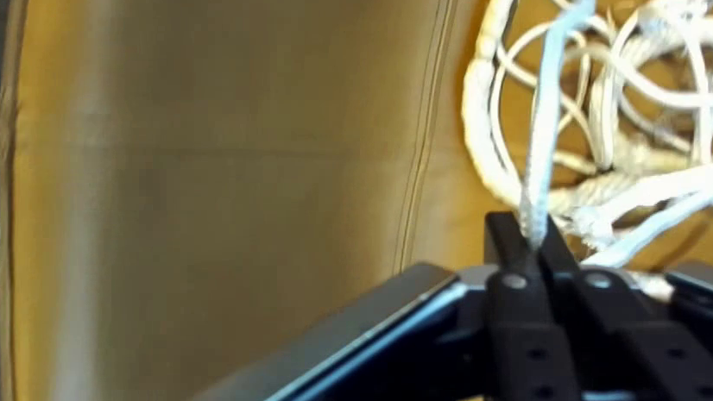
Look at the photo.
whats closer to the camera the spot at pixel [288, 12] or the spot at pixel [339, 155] That's the spot at pixel [288, 12].
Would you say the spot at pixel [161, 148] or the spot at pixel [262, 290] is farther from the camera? The spot at pixel [262, 290] sits farther back.
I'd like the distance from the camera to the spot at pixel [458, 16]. Estimated at 432 mm.
